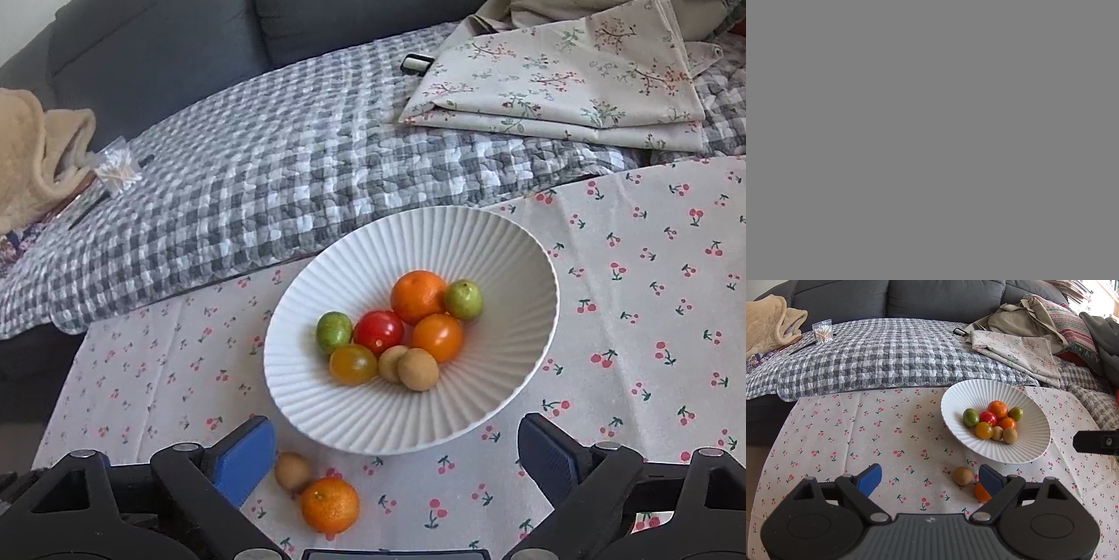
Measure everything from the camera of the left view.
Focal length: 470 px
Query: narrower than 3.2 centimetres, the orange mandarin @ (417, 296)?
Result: no
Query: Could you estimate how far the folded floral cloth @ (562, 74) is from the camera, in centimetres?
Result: 45.3 centimetres
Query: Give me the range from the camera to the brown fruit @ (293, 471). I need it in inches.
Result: 11.6 inches
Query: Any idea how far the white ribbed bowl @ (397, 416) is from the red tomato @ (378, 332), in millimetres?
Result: 66 millimetres
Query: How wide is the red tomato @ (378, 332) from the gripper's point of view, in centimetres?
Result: 3.4 centimetres
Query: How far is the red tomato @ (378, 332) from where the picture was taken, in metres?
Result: 0.332 metres
